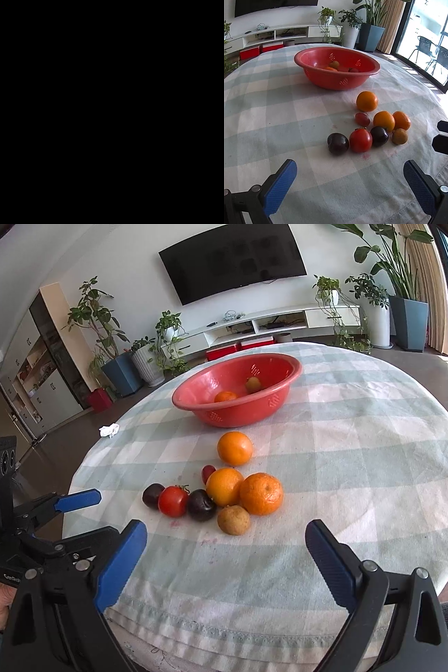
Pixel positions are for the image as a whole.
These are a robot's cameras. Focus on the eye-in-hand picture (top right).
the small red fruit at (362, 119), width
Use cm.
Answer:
2.8
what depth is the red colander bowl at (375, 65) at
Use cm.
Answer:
28.1
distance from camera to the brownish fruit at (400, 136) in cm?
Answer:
19.6
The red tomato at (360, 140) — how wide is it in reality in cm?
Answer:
3.1
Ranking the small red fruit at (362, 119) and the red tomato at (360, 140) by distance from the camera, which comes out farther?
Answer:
small red fruit
